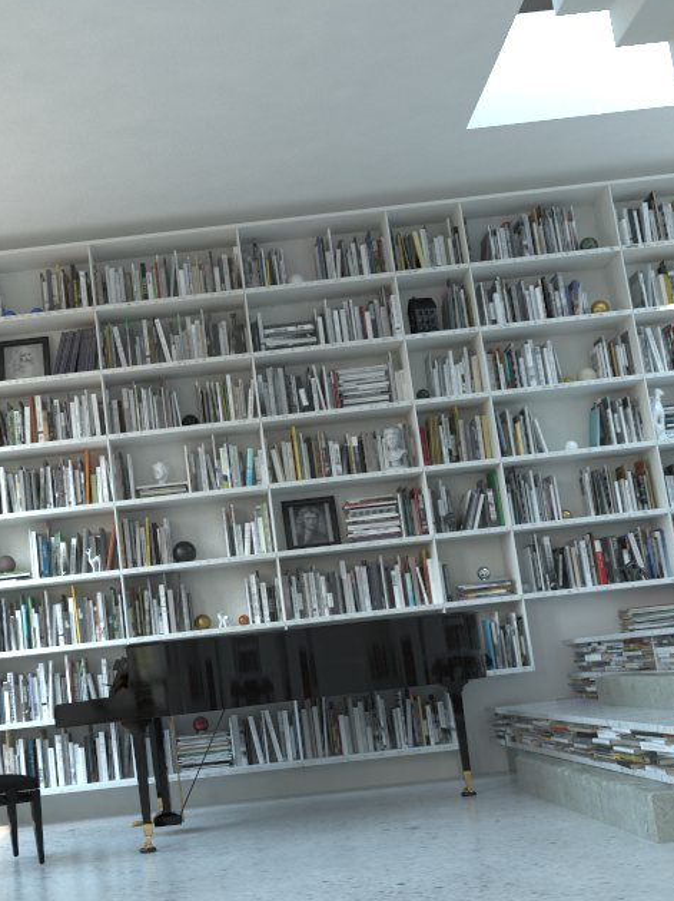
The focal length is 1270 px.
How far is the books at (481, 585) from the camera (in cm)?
685.9
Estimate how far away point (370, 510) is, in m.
7.002
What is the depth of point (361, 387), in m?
7.135
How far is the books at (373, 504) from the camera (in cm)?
701.5
